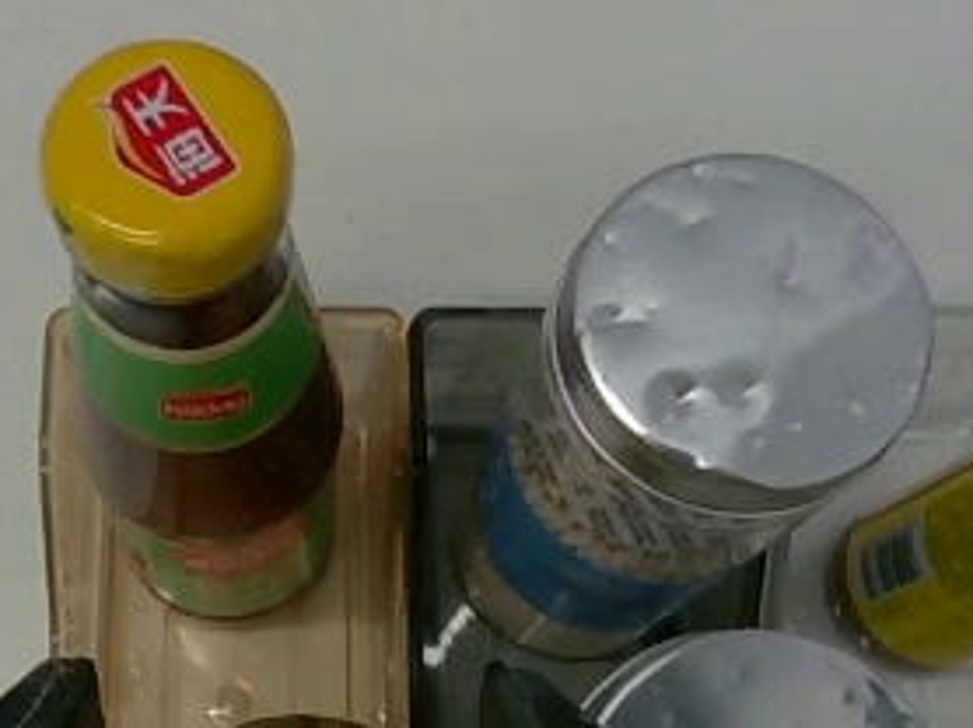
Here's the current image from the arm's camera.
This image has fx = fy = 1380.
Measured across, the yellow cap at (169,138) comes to 30 mm.
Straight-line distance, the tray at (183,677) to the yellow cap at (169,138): 195 mm.
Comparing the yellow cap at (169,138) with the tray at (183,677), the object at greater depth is the tray.
